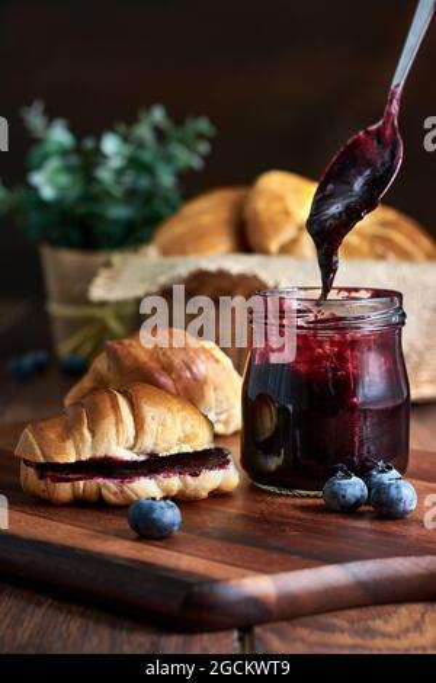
Width across the blueberry at (154, 518), please. (Unit: mm) No need to be exact.
18
Tell me if the glass jar would slide into a 35 mm opening without touching the sides.
No.
length the croissant at (124, 451) please
(Unit: mm) No need to be exact.
77
If I'm looking through this camera, how far away is the croissant at (124, 451)? (Unit: mm) No need to be exact.
649
How far is the blueberry at (154, 518) located from the glass jar at (323, 387)? (Unit: mm) No need to be exact.
91
